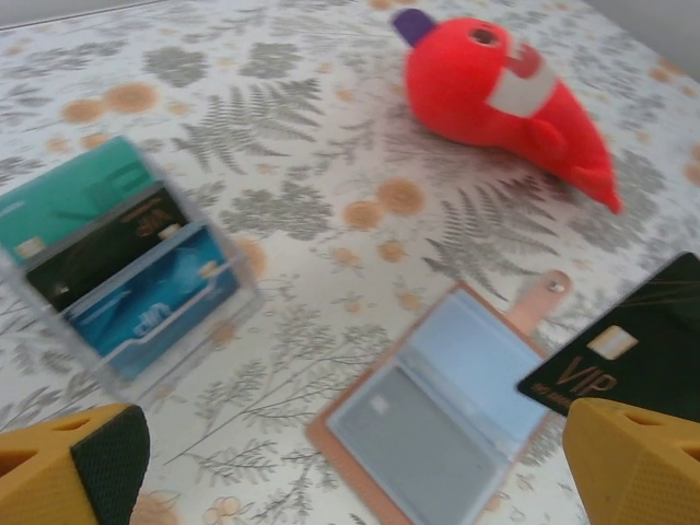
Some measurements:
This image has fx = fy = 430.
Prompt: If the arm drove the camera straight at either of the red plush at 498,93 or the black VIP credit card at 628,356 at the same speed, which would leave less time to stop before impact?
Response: the black VIP credit card

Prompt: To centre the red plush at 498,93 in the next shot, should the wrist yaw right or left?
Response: right

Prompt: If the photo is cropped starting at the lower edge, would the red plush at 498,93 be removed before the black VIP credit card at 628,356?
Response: no

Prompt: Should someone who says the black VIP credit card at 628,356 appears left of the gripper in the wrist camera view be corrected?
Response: yes

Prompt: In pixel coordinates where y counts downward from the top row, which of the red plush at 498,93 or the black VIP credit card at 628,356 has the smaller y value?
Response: the red plush

